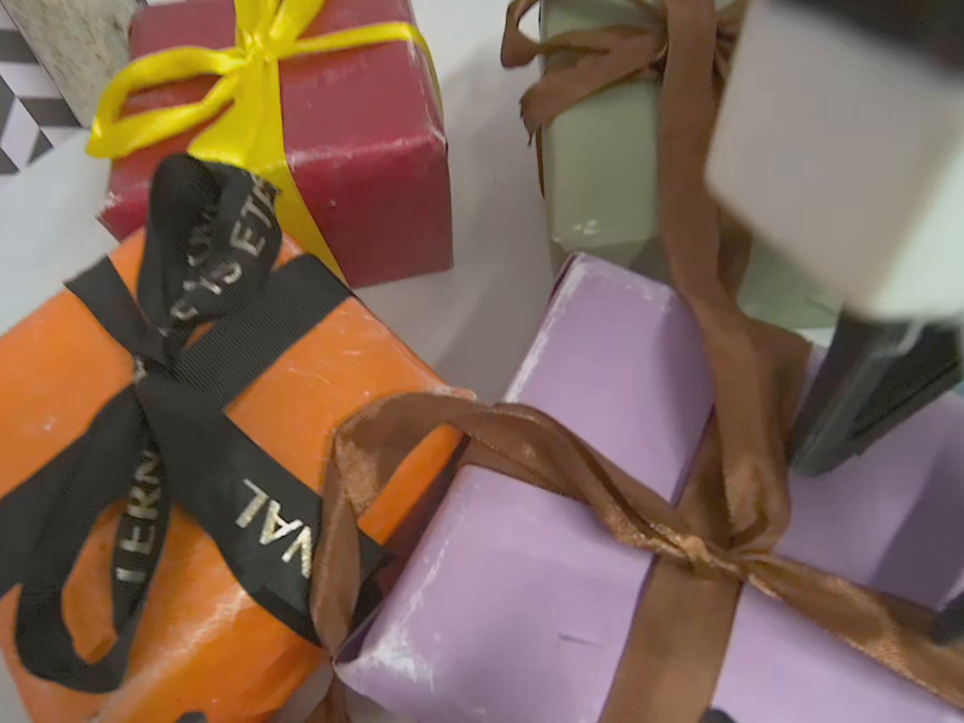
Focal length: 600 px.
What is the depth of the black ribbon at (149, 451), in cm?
16.2
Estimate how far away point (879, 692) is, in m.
0.13
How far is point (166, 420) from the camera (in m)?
0.16
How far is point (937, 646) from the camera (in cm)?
13.1
